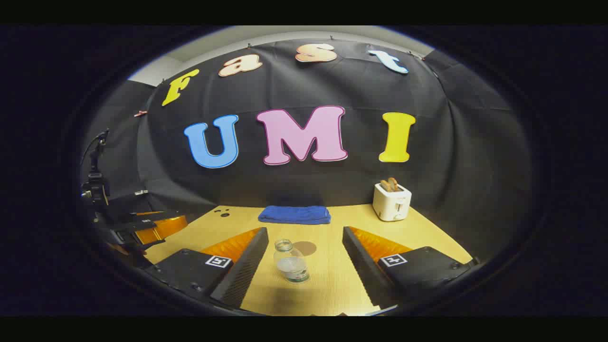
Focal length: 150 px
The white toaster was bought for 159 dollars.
Is the gap between the camera and the white toaster @ (391, 202) smaller than 87 cm? Return JSON. Answer: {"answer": true}
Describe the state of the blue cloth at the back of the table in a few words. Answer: folded
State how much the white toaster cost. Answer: The white toaster cost 159 dollars.
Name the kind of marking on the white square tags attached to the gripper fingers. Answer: black-and-white fiducial marker
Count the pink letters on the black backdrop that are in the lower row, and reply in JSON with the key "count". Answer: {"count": 1}
Nearer to camera: point (314, 190), or point (286, 116)? Return JSON. Answer: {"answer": "point (286, 116)"}
